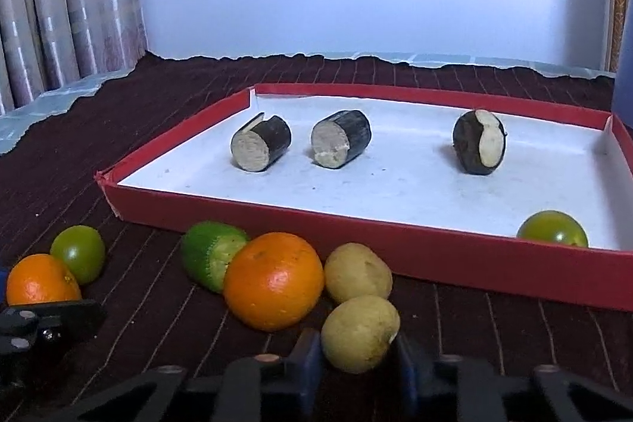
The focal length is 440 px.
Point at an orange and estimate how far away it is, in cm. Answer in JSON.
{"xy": [276, 275], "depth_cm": 17.2}
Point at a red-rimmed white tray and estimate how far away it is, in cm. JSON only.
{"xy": [474, 211], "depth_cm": 24.8}
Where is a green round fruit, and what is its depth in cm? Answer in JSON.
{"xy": [80, 246], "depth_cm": 20.2}
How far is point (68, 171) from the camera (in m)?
0.347
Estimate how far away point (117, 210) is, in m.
0.251
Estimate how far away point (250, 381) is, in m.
0.081
